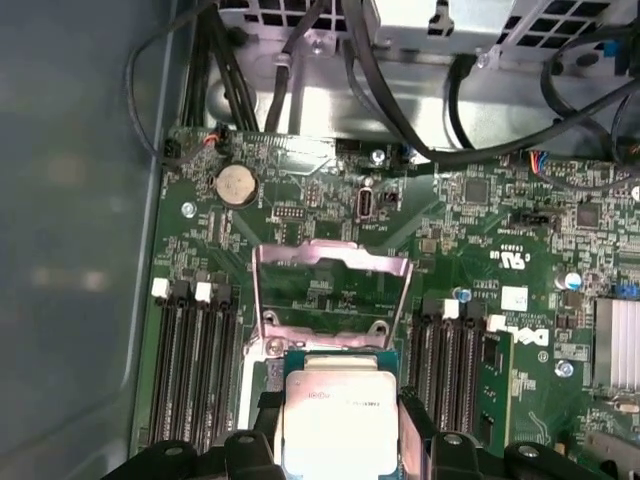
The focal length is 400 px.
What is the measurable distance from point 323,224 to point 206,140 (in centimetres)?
7.0

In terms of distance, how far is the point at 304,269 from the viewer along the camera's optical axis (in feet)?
0.660

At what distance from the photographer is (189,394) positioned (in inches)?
7.70

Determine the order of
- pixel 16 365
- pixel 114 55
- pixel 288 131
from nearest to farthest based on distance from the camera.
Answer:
pixel 16 365, pixel 114 55, pixel 288 131

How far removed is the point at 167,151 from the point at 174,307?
0.078 meters

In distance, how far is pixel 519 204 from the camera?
7.99 inches

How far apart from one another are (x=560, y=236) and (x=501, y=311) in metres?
0.049

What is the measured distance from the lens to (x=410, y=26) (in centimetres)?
12.6

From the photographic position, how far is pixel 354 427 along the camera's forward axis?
0.149 metres

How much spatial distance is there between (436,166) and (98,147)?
15.6 cm

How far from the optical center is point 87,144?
14.6 cm

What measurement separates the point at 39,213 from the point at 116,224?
4.6 centimetres

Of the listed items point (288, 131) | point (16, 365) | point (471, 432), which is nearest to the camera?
point (16, 365)

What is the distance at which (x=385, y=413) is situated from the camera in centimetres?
14.9

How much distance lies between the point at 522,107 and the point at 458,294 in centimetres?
11.4

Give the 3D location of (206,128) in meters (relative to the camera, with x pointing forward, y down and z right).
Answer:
(0.208, -0.061, -0.059)

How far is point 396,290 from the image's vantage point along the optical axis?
0.200 m

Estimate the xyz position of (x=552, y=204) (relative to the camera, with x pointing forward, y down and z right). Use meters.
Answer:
(0.203, -0.020, 0.121)

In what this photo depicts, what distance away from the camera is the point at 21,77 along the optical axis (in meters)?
0.113

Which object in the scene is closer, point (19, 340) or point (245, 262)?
point (19, 340)

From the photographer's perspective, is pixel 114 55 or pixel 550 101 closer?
pixel 114 55

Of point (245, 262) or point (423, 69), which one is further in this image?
point (423, 69)

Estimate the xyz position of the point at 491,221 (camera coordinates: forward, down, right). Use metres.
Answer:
(0.202, -0.012, 0.089)
